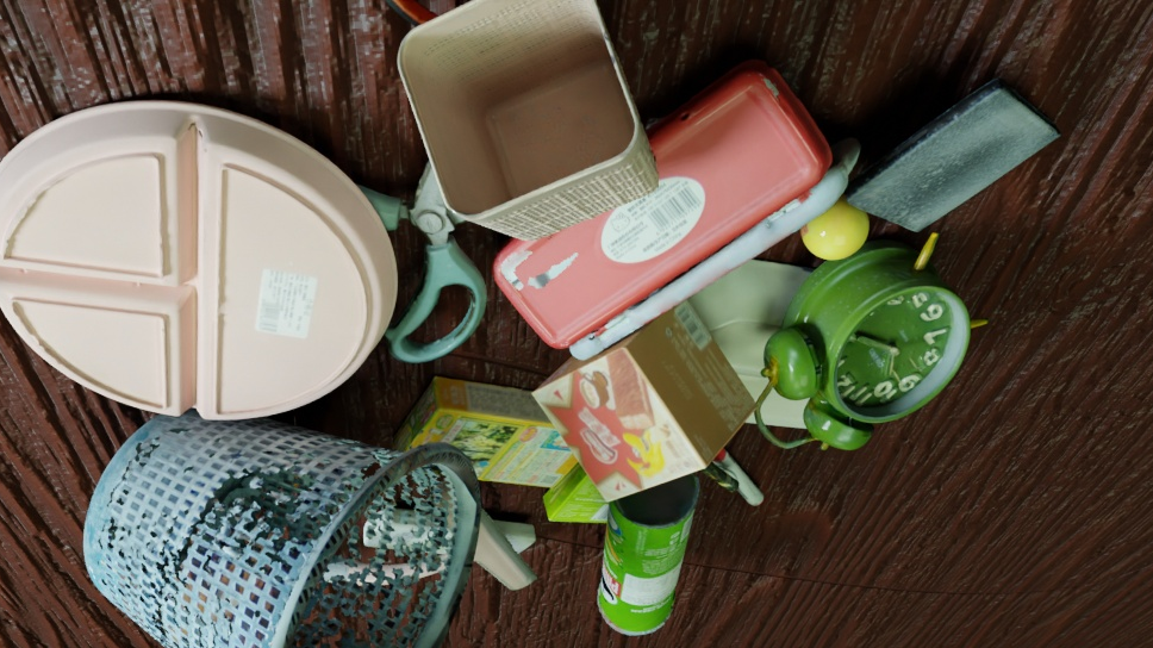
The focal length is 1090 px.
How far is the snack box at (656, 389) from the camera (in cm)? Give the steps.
Edge pixels: (578, 460), (726, 358)
Actual span across the line of sight: about 11.8 cm
Span in pixels = sqrt((726 - 578)^2 + (460 - 358)^2) = 180 px
Distance = focal length * actual span / span in pixels = 1090 * 11.8 / 180 = 71.5 cm
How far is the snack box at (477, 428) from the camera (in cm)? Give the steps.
Edge pixels: (397, 434), (577, 462)
Actual span across the line of sight: about 13.8 cm
Span in pixels = sqrt((577 - 397)^2 + (462 - 434)^2) = 182 px
Distance = focal length * actual span / span in pixels = 1090 * 13.8 / 182 = 82.6 cm
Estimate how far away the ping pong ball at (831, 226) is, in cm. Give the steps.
Edge pixels: (810, 253), (865, 212)
Actual span across the line of sight: about 4.2 cm
Span in pixels = sqrt((865 - 810)^2 + (253 - 212)^2) = 69 px
Distance = focal length * actual span / span in pixels = 1090 * 4.2 / 69 = 66.3 cm
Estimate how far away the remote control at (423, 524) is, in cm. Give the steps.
Edge pixels: (363, 528), (535, 534)
Actual span across the line of sight: about 15.2 cm
Span in pixels = sqrt((535 - 363)^2 + (534 - 528)^2) = 172 px
Distance = focal length * actual span / span in pixels = 1090 * 15.2 / 172 = 96.3 cm
